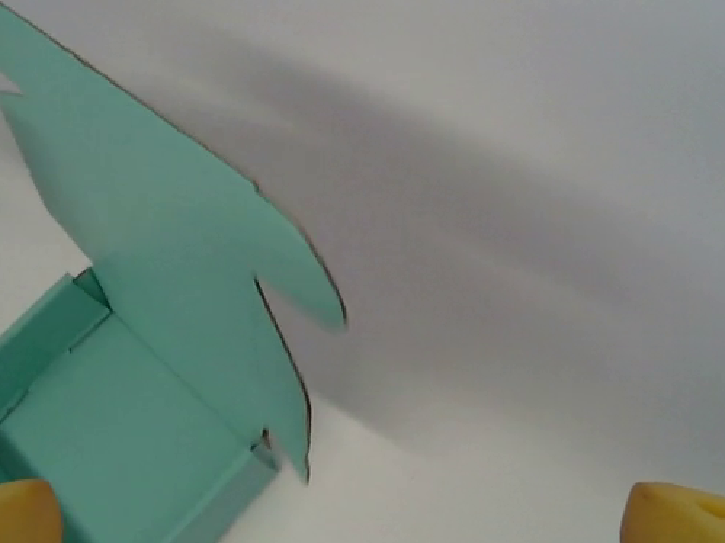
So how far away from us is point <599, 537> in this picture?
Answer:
~9.5 inches
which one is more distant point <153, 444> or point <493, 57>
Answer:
Point <493, 57>
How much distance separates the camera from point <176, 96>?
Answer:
~15.8 inches
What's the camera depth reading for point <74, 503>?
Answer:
~11.0 inches
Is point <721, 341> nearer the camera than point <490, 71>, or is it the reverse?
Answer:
Point <721, 341>
